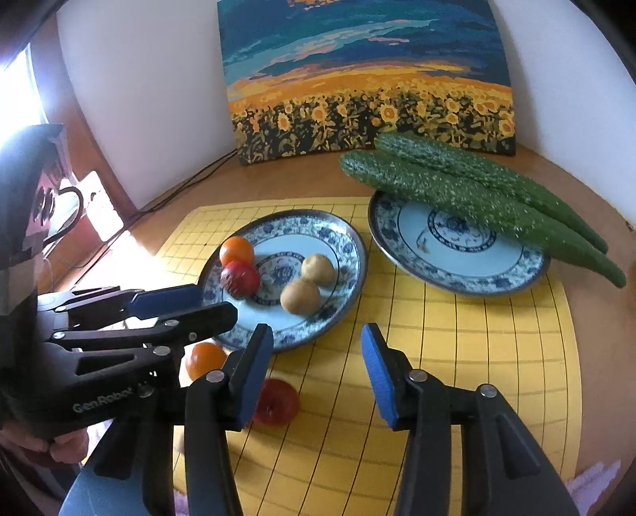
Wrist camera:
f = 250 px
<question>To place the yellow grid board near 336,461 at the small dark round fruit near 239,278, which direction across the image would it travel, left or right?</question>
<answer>Left.</answer>
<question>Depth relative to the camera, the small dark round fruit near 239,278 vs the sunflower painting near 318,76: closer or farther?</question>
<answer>Closer.</answer>
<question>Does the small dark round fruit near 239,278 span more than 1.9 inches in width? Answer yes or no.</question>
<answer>No.</answer>
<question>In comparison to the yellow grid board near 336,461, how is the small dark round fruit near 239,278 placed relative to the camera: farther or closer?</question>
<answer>Farther.</answer>
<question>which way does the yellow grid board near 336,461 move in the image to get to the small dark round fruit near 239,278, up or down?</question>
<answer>Up.</answer>
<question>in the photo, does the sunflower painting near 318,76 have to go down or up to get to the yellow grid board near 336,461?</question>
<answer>Down.</answer>
